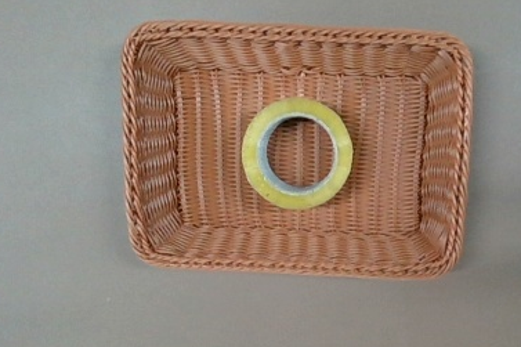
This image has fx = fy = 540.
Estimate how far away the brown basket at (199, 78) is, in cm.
54.3
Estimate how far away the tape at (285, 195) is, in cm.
55.5
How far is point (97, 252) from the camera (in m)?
0.619
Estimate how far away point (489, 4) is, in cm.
56.9
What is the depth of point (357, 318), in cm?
63.0
